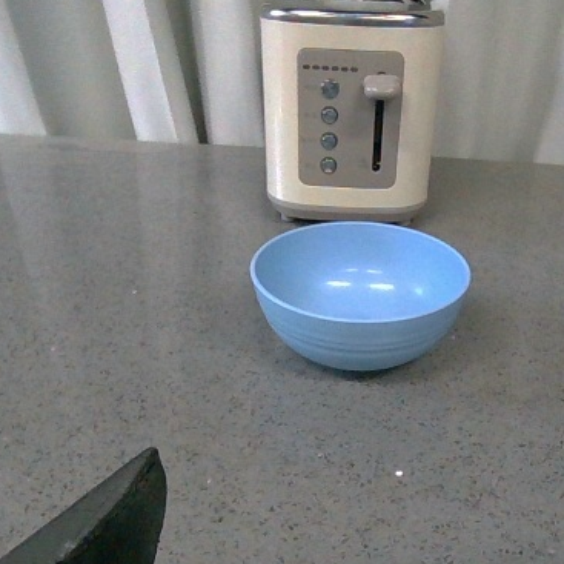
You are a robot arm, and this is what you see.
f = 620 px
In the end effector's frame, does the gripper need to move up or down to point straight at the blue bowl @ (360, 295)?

down

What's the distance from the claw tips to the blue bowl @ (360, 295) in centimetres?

35.1

